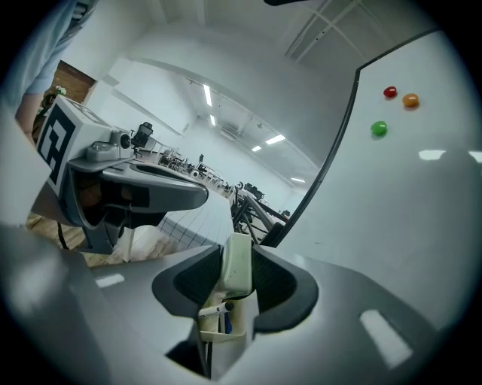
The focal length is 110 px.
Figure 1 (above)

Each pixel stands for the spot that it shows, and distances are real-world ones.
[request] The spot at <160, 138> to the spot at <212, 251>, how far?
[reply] Around 19.0 ft.
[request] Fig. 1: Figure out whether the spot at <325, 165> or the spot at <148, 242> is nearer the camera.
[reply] The spot at <325, 165>.
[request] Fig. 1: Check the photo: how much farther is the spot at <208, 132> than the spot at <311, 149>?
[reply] Around 11.9 ft.
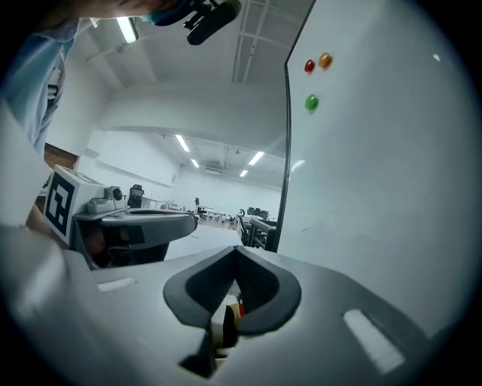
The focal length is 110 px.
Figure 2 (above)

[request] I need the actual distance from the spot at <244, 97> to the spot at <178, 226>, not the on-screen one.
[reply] Around 7.3 ft.
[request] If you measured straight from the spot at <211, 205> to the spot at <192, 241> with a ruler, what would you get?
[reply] Around 15.1 ft.
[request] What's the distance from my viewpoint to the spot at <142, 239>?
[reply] Around 0.3 ft.
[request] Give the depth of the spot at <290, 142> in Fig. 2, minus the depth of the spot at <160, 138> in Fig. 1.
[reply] -12.8 ft.
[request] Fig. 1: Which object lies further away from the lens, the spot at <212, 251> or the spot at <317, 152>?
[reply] The spot at <317, 152>.
